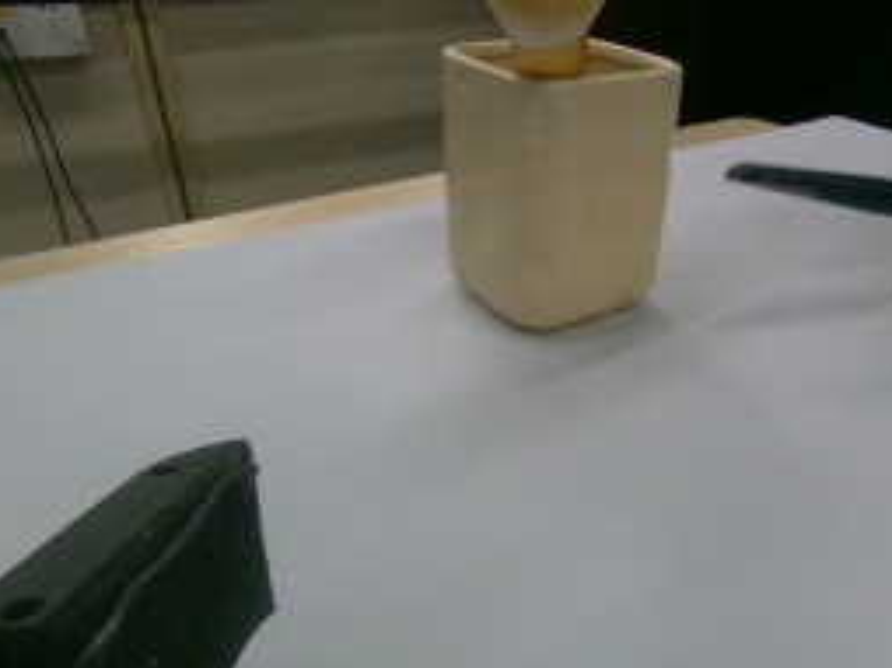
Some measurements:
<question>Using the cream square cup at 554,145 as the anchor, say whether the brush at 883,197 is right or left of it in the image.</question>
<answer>right</answer>
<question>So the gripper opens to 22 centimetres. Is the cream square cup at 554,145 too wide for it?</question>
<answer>nope</answer>
